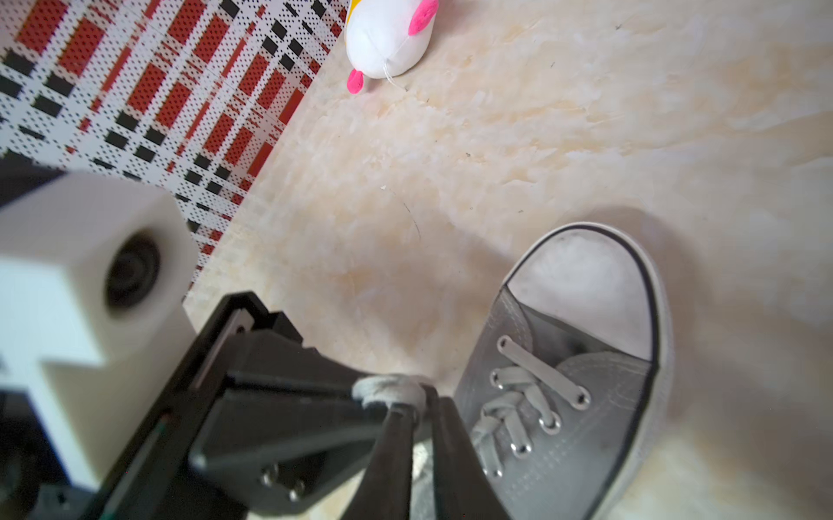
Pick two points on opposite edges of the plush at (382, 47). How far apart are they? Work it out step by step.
Actual size ≈ 9.1 cm
Edges: (346, 47), (426, 47)
Size in the image = 426 − 346 = 80 px
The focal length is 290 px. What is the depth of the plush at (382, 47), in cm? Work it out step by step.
Distance from the camera = focal length × actual size / size in the image = 290 × 9.1 / 80 = 33.0 cm
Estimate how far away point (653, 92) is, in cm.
19.1
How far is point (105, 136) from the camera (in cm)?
42.9
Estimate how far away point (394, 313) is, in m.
0.253
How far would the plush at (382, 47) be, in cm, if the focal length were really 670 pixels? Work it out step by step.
Distance from the camera = focal length × actual size / size in the image = 670 × 9.1 / 80 = 76.2 cm
